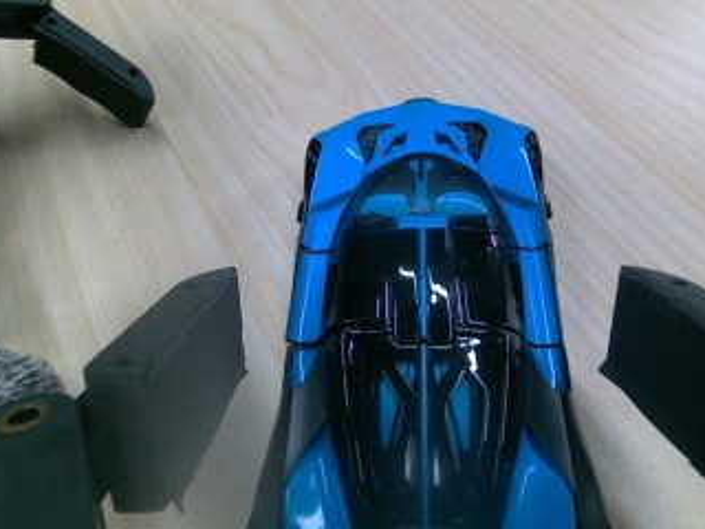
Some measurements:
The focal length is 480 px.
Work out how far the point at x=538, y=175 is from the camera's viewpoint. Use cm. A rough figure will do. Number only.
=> 12
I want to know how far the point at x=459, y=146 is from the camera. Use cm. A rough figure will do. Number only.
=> 13
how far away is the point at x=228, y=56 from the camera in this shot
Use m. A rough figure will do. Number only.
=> 0.21
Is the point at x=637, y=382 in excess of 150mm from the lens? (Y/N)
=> N.
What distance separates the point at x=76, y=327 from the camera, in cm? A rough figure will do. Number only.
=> 15
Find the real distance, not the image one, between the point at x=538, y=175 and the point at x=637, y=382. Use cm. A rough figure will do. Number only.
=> 6
